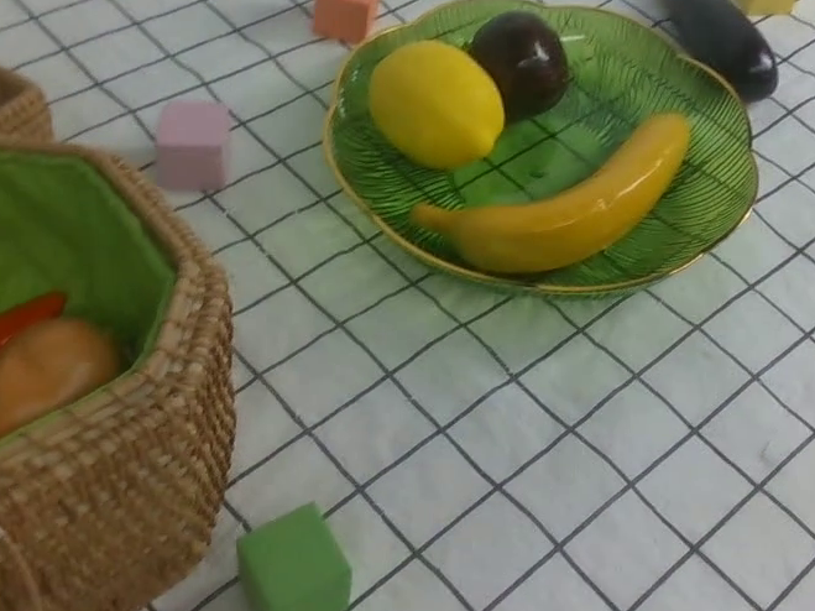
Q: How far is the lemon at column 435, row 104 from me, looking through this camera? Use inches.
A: 24.6 inches.
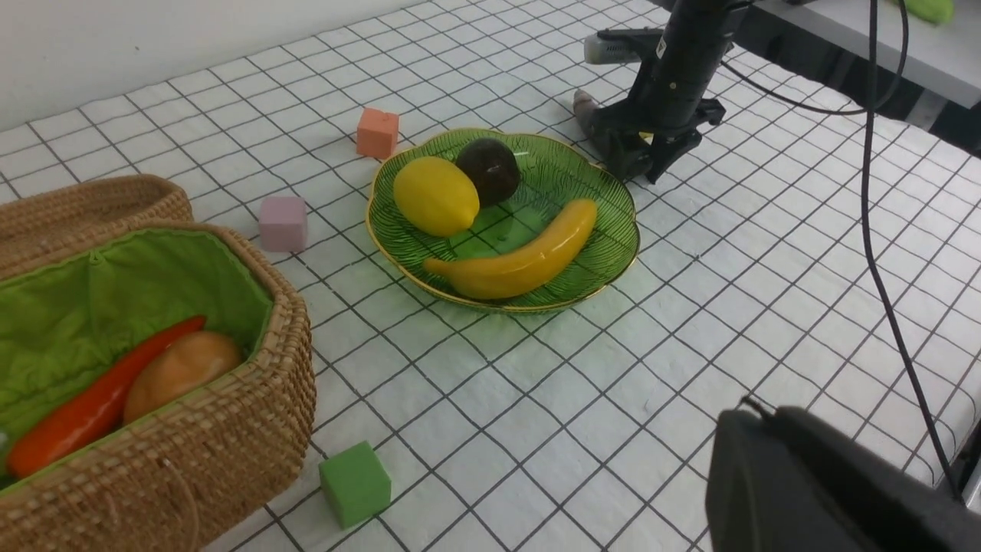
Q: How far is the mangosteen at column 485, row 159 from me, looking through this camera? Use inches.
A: 25.6 inches.
